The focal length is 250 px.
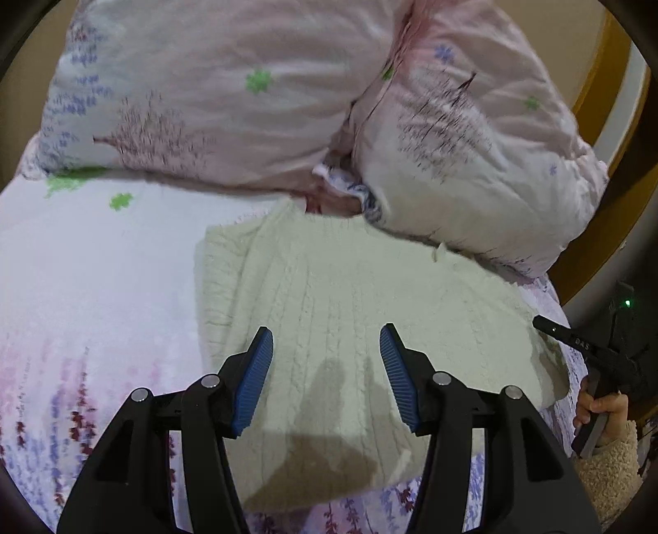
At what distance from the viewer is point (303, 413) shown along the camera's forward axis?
4.79 inches

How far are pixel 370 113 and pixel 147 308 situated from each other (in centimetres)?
28.7

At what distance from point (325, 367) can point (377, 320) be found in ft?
0.19

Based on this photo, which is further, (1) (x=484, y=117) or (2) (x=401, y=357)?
(1) (x=484, y=117)

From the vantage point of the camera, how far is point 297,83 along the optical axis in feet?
0.59

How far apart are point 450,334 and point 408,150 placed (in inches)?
7.51

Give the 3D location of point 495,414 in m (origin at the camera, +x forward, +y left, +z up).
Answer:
(0.061, -0.057, -0.049)

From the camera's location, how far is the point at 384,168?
0.26 meters

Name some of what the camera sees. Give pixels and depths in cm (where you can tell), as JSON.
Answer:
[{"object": "cream knitted garment", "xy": [370, 288], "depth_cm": 21.1}, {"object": "fleecy sleeve", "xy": [607, 476]}, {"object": "bedsheet", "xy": [82, 288]}]

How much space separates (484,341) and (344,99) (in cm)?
28.3

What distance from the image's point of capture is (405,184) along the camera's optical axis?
26.1 cm

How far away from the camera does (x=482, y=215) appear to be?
27.5 cm

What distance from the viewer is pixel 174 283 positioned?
155mm

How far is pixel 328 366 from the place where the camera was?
0.15 m

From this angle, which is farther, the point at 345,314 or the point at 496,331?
the point at 496,331

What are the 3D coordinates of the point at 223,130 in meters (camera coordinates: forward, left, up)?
(0.184, 0.091, 0.120)

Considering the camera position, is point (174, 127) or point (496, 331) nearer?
point (174, 127)

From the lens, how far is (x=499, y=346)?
0.21 metres
